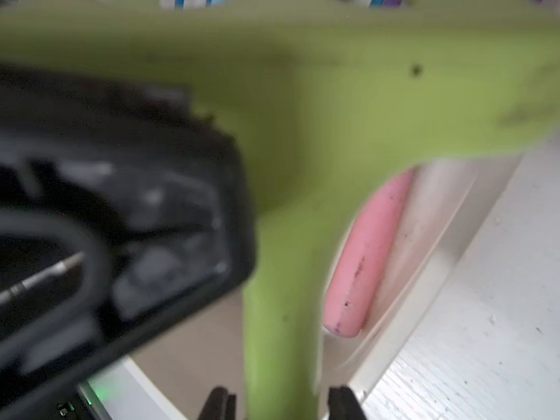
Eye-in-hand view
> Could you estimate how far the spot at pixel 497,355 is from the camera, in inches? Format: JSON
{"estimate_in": 8.0}
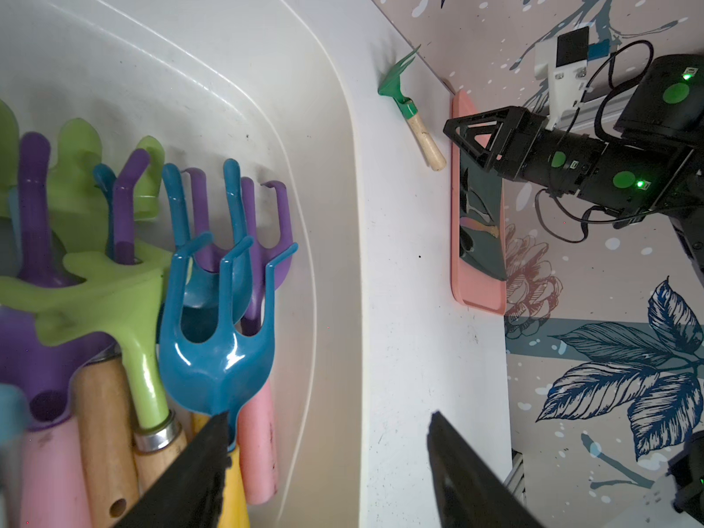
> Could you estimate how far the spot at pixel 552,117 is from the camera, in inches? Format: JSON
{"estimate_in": 13.0}
